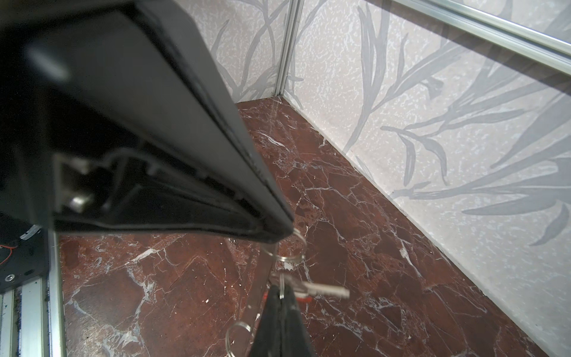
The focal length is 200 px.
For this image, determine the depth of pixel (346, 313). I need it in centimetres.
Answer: Its depth is about 37.8 cm.
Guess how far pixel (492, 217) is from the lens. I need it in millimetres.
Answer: The depth is 449 mm.
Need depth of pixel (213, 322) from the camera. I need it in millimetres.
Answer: Close to 328 mm.
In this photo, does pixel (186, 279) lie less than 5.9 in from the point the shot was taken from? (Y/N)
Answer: N
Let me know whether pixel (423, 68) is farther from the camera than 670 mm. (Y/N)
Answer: N
